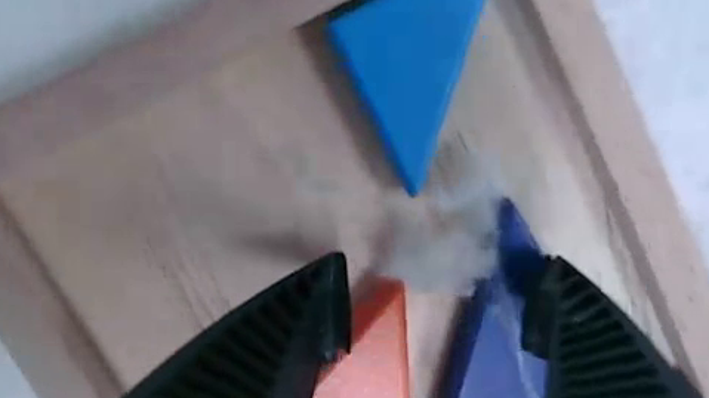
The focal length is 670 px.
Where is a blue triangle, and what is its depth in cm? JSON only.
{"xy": [401, 40], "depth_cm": 11.5}
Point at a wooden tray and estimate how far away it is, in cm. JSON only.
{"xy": [148, 188], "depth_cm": 12.2}
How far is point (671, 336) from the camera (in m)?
0.14
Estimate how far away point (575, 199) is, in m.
0.13
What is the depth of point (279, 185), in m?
0.12
